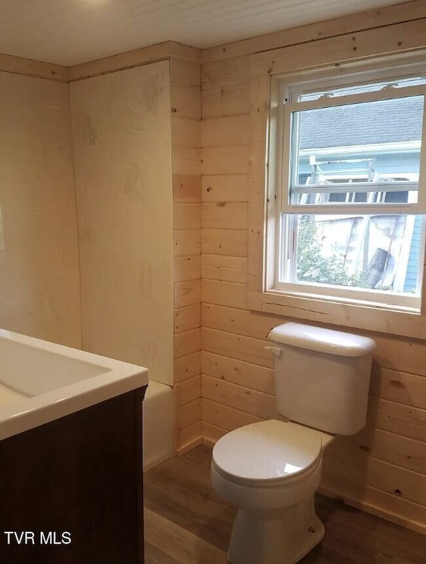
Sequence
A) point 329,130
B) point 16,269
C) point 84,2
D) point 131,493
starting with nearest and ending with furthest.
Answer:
1. point 131,493
2. point 84,2
3. point 329,130
4. point 16,269

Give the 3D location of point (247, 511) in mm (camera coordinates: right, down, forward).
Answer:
(126, 838, 1834)

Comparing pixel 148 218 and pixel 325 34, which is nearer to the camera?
pixel 325 34

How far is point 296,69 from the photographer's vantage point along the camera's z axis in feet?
7.25

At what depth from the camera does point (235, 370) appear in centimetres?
266

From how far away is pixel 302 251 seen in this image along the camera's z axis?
246cm

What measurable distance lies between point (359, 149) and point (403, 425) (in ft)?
3.92

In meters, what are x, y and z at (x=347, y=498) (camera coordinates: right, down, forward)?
(0.62, 1.00, 2.31)

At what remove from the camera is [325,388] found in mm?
2059

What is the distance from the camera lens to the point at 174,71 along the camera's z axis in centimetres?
240

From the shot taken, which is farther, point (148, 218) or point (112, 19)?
point (148, 218)

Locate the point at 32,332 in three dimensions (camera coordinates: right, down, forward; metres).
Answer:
(-1.03, 0.29, 2.86)

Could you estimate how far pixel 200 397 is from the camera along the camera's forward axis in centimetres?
283

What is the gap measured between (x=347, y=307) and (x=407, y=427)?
1.82 feet

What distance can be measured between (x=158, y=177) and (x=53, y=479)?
5.39 feet

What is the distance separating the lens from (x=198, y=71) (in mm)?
2527

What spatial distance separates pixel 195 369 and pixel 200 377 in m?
0.07

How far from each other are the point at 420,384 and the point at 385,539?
0.66 metres

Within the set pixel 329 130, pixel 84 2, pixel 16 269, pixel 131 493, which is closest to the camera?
pixel 131 493

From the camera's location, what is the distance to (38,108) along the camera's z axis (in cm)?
271

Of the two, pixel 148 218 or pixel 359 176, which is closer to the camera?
pixel 359 176

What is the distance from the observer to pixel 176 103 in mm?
2439

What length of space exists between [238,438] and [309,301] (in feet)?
2.31
